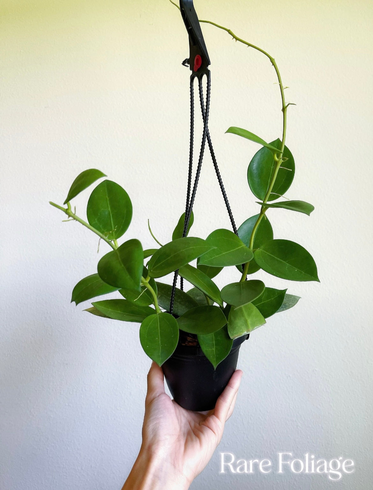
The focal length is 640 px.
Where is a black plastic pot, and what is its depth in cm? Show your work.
Location: (198, 373)
Opposite edges: (172, 396), (248, 335)
Span in pixels = sqrt((248 - 172)^2 + (396 - 335)^2) = 97 px
Real span: about 12.1 cm
Depth = focal length * real span / span in pixels = 640 * 12.1 / 97 = 79.8 cm
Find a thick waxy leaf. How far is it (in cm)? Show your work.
Location: (286, 260)
Opposite edges: (256, 250), (317, 271)
Span in pixels = sqrt((317 - 256)^2 + (271 - 250)^2) = 65 px
Real span: about 7.3 cm
Depth = focal length * real span / span in pixels = 640 * 7.3 / 65 = 71.9 cm
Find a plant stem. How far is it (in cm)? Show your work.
Location: (107, 241)
Opposite edges: (49, 201), (160, 309)
Span in pixels = sqrt((160 - 49)^2 + (309 - 201)^2) = 155 px
Real span: about 15.7 cm
Depth = focal length * real span / span in pixels = 640 * 15.7 / 155 = 64.8 cm
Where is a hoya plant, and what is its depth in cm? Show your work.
Location: (206, 253)
Opposite edges: (76, 303), (311, 209)
Span in pixels = sqrt((311 - 76)^2 + (303 - 209)^2) = 253 px
Real span: about 28.8 cm
Depth = focal length * real span / span in pixels = 640 * 28.8 / 253 = 72.9 cm
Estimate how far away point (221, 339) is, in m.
0.744
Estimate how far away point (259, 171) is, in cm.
77.4
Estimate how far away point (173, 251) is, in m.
0.691
